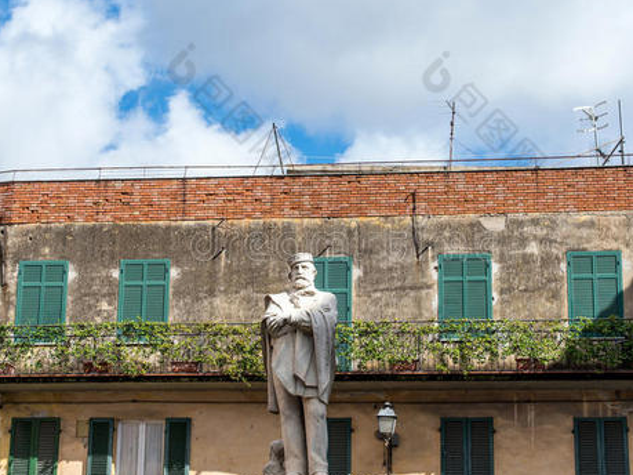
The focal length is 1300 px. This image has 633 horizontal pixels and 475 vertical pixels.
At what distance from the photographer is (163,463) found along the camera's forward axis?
24.1 m

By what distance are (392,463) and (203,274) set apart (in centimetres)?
518

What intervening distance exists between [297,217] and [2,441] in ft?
23.0

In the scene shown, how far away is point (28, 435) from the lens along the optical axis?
24.7 m

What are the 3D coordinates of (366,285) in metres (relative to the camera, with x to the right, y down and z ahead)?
(0.95, 0.91, 24.80)

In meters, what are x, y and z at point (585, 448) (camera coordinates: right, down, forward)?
(4.85, 3.79, 23.35)

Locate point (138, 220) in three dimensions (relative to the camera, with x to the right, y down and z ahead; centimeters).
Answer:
(-349, -34, 2563)

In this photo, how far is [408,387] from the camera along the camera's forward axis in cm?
2380

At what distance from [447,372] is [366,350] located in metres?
1.53

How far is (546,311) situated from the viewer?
79.5 feet

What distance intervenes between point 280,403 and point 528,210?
13.5 metres

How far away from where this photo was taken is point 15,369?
24706 mm

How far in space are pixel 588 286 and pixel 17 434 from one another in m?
11.1

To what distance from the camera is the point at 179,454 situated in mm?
24081

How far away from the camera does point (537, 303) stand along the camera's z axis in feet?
79.9

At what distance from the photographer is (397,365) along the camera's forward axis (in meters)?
23.6

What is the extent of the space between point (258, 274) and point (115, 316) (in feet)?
9.46

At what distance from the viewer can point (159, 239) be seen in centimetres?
2550
